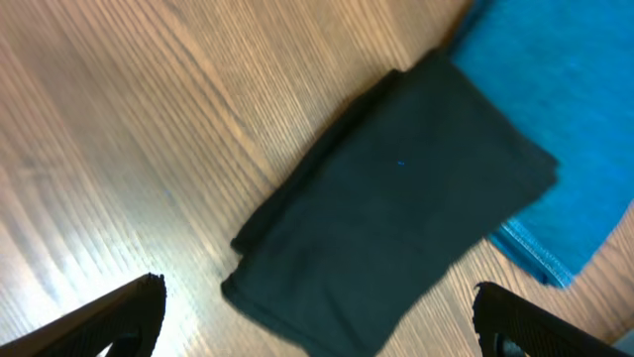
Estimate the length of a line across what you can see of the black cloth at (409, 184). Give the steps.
Actual size: about 22.5 cm
Opposite edges: (264, 324), (491, 106)
Size in the image = sqrt((491 - 264)^2 + (324 - 106)^2) = 315 px
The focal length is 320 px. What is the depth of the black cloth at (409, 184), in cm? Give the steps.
Depth = focal length * actual size / size in the image = 320 * 22.5 / 315 = 22.9 cm
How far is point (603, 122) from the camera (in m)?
0.273
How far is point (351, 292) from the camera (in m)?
0.244
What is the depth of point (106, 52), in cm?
25.2
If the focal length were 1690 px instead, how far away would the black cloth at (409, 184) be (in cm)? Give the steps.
Depth = focal length * actual size / size in the image = 1690 * 22.5 / 315 = 120.7 cm
